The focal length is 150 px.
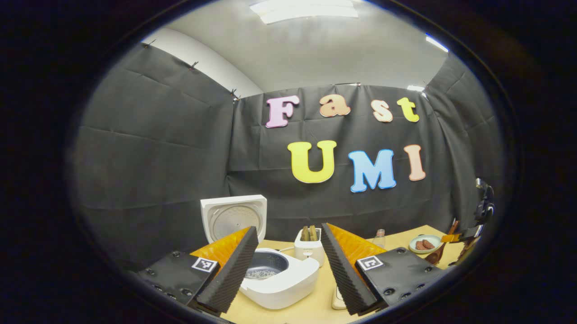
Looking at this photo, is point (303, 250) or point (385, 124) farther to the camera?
point (385, 124)

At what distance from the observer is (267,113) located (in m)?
1.24

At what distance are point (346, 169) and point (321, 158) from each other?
0.663ft

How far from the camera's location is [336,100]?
106.4 cm

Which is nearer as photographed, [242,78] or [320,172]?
[320,172]

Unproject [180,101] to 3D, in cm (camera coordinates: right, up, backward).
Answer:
(-78.1, 52.0, -72.4)

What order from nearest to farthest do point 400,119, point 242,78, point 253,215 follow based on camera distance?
point 253,215 < point 400,119 < point 242,78

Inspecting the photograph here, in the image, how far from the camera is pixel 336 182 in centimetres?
94.7

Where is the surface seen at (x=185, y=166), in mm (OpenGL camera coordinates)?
(-699, -15, -796)

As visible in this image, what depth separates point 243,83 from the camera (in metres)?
2.61

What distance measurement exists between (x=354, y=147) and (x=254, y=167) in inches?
31.08

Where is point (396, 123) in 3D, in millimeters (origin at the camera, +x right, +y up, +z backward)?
(860, 373, -863)

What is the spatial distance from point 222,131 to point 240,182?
1.823 ft

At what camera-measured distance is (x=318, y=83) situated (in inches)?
105.58

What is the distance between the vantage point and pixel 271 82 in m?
2.92

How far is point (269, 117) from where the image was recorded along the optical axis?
1.23 m

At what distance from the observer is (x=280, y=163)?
1087 mm

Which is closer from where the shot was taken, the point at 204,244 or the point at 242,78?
the point at 204,244

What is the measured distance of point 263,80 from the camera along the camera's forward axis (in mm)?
2856

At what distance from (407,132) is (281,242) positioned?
54.57 inches

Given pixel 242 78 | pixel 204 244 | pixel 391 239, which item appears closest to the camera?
pixel 391 239

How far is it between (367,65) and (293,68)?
1.49m

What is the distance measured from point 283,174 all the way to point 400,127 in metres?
1.03
